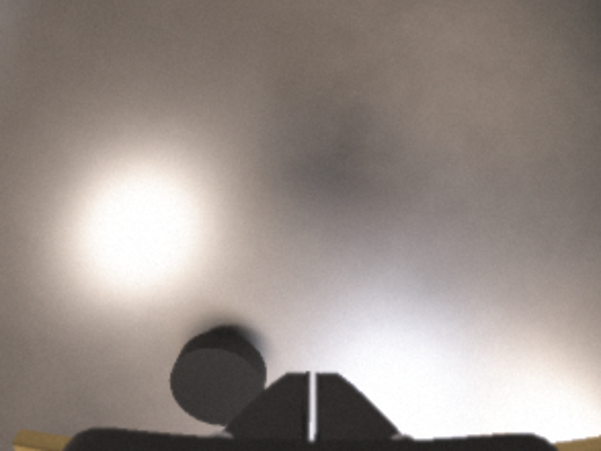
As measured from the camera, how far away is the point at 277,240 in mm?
231

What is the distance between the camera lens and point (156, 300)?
0.24 meters

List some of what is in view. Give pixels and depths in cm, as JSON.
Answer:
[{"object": "cap", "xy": [218, 378], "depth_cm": 23.4}]

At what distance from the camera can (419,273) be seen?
233mm

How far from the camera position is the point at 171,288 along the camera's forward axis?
24.0 cm

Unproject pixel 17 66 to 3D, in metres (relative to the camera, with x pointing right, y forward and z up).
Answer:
(-0.137, 0.210, 0.077)

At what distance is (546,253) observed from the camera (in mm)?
228

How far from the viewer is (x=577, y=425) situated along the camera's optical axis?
0.26 metres

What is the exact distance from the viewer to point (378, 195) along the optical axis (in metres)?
0.22

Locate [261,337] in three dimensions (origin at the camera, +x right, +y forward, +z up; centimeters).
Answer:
(-1.9, 24.6, -5.5)

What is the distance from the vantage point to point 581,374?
248 millimetres
